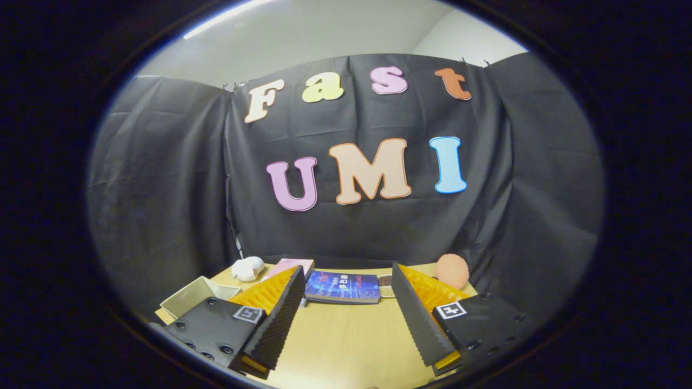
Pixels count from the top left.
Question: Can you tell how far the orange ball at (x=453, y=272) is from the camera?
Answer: Approx. 47.1 centimeters.

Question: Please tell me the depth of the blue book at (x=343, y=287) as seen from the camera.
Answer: Approx. 55.1 centimeters.

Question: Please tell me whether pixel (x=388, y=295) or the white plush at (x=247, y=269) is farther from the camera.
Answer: The white plush at (x=247, y=269).

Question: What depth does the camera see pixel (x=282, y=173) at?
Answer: Approx. 90.7 centimeters.

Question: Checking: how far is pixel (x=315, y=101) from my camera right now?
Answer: Approx. 80.6 centimeters.

